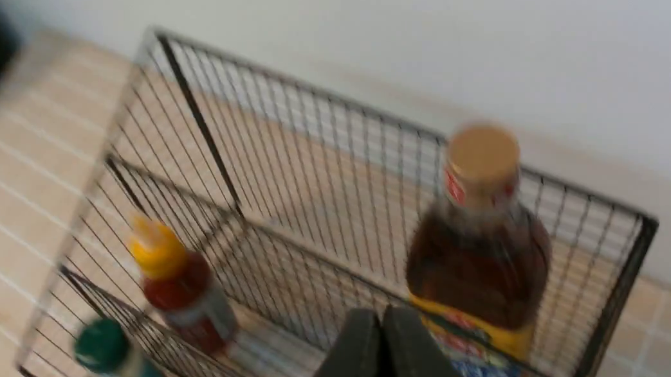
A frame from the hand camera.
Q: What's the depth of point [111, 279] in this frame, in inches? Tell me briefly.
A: Point [111, 279] has a depth from the camera of 25.4 inches.
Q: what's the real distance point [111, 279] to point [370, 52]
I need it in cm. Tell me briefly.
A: Measured in 3D, the distance from point [111, 279] to point [370, 52] is 36.9 centimetres.
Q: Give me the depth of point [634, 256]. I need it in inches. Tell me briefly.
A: The z-distance from the camera to point [634, 256] is 12.1 inches.
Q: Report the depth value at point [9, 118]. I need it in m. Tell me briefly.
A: From the lens, point [9, 118] is about 0.870 metres away.
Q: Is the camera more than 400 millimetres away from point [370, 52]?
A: yes
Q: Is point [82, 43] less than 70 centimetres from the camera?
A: no
